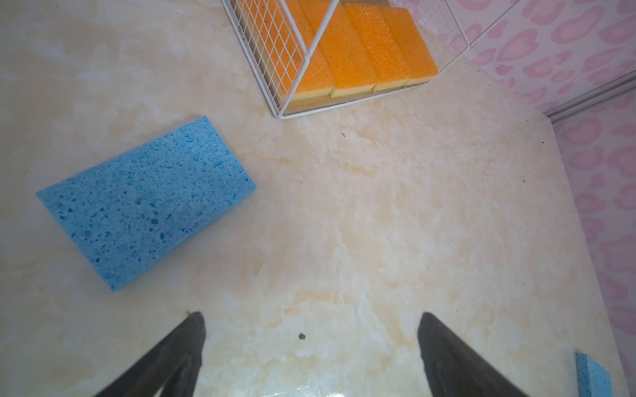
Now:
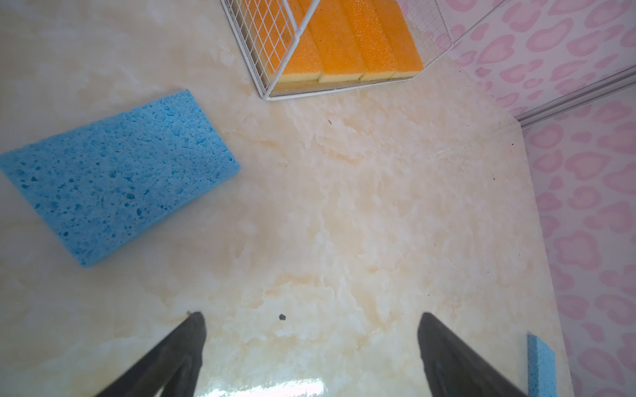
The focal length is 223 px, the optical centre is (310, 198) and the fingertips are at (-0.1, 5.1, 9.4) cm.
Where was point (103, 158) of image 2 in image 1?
[130, 187]
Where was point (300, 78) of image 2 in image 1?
[312, 95]
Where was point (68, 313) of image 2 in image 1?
[99, 335]
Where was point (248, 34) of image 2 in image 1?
[260, 58]
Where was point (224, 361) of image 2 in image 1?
[245, 382]
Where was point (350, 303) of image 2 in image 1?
[372, 320]
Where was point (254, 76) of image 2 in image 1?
[267, 97]
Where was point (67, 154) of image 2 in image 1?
[99, 185]
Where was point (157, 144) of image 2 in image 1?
[177, 170]
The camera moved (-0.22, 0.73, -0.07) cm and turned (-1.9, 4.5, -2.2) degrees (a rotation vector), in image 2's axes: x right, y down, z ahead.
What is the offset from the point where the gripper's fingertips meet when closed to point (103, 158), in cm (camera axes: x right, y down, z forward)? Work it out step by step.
In image 1: (130, 187)
Lens distortion: small, but non-square pixels can throw off triangulation
Depth ≈ 15.2 cm
Right of the camera ≈ -14.1 cm
Down from the camera ≈ -2.5 cm
Offset = (right, down, depth) - fingertips = (-14.1, -2.5, 15.2) - (-0.1, 5.1, 9.4) = (-14.0, -7.6, 5.8) cm
Between the fingers? no
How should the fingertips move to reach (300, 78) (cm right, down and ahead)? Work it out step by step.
In image 1: (312, 95)
Lens distortion: small
Corrected for the turn = (312, 95) rotated by (1.9, -4.5, 2.2) degrees = (299, 86)
Shift in y = 86 - 78 = 8 px, too small to triangulate
Depth ≈ 24.6 cm
Right of the camera ≈ -1.1 cm
Down from the camera ≈ -12.4 cm
Offset = (right, down, depth) - fingertips = (-1.1, -12.4, 24.6) - (-0.1, 5.1, 9.4) = (-1.0, -17.5, 15.2) cm
Between the fingers? no
